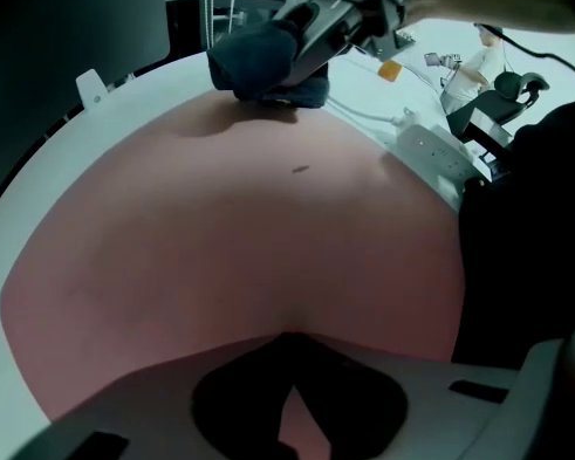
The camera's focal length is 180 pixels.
<question>Let me know whether the surface at (365, 191) is farther from the camera than 8cm. Yes or no?</question>
<answer>Yes</answer>
<question>Let me know whether the surface at (350, 338) is farther from the camera than 7cm. Yes or no?</question>
<answer>Yes</answer>
<question>Let me know whether the surface at (184, 156) is farther from the camera than 6cm. Yes or no?</question>
<answer>Yes</answer>
<question>Let me know whether the surface at (176, 234) is farther from the camera than 4.3cm. Yes or no?</question>
<answer>Yes</answer>
<question>Let me know whether the surface at (223, 97) is farther from the camera than 10cm. Yes or no?</question>
<answer>Yes</answer>
<question>Let me know whether the surface at (145, 182) is farther from the camera than 6cm. Yes or no?</question>
<answer>Yes</answer>
<question>Tell me the distance from the camera to the surface at (125, 245). Give it in centimetres.</question>
<answer>9.6cm</answer>
